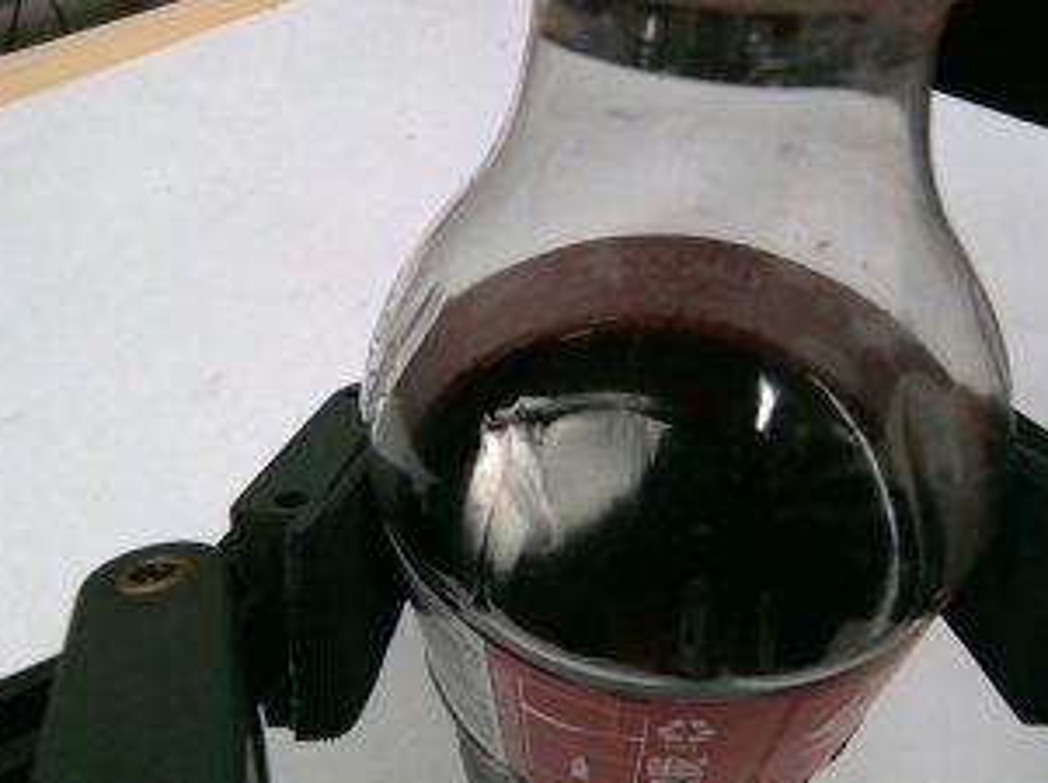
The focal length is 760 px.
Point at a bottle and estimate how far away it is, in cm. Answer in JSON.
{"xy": [687, 408], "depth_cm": 6.5}
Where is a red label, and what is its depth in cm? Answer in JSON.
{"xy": [635, 756], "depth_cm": 7.5}
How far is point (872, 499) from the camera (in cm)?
6.8
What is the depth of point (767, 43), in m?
0.054
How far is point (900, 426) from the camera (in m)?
0.068
